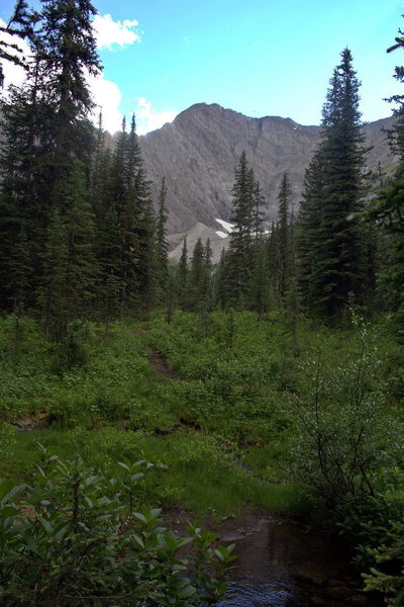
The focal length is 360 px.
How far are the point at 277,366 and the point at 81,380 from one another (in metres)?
8.29

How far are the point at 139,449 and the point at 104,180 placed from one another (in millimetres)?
31557

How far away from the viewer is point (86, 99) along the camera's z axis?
25047 millimetres

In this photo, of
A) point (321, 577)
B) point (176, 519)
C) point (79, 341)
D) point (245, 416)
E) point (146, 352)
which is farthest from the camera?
point (146, 352)

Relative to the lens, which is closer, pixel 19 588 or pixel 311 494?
pixel 19 588

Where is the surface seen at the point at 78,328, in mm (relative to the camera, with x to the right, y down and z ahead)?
(-6218, 1244, 18297)

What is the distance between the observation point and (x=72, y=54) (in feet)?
77.4

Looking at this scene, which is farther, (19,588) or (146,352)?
(146,352)

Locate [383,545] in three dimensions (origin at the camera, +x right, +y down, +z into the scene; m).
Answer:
(1.68, 2.24, 3.37)

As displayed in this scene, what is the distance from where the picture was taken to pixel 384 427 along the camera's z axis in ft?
19.3

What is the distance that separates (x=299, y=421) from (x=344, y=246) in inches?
783

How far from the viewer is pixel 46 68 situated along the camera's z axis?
77.2 feet

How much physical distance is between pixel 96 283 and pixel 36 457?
20.3m

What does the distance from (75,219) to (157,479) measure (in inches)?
640

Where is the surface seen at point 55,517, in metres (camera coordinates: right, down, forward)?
(-1.00, 1.45, 2.47)

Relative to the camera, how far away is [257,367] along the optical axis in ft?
48.9

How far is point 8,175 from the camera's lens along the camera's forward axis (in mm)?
25938

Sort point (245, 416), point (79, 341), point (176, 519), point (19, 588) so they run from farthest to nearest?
1. point (79, 341)
2. point (245, 416)
3. point (176, 519)
4. point (19, 588)

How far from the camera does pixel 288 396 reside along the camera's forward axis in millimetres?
6609

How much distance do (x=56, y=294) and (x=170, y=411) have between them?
9402 millimetres

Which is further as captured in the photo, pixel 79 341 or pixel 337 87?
pixel 337 87

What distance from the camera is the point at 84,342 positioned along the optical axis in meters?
16.2

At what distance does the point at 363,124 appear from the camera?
25.2 metres
